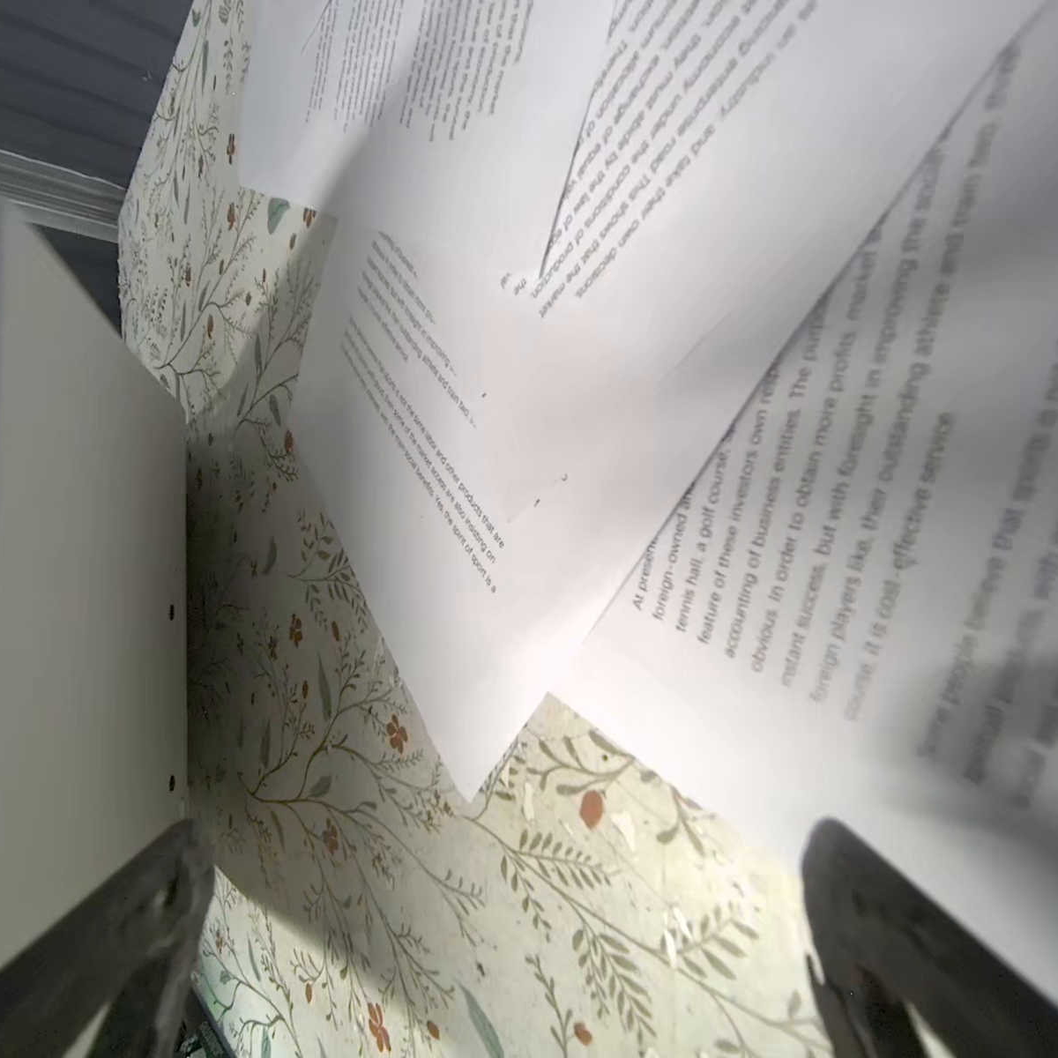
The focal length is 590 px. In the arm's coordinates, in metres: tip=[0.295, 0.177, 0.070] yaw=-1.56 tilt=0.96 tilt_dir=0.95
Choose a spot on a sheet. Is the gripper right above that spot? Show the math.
Sheet: at (413, 108)
Going straight down, the gripper lands at: (707, 759)
Offset right in the picture ≈ -0.110 m
Offset up in the picture ≈ 0.196 m
Picture right, in the arm's axes = (cos(yaw), sin(yaw)) = (cos(-1.56), sin(-1.56)) = (0.011, -1.000)
Picture up, in the arm's axes = (-sin(yaw), cos(yaw)) = (1.000, 0.011)
Move = offset right × picture right + offset up × picture up = -0.110 × (0.011, -1.000) + 0.196 × (1.000, 0.011) = (0.195, 0.112) m
New position = tip + move = (0.295, 0.177) + (0.195, 0.112) = (0.490, 0.289) m
Distance to move = √(0.195² + 0.112²) = 0.225 m
Lined up (within 0.02 m)? 0.225 ≥ 0.02, so no
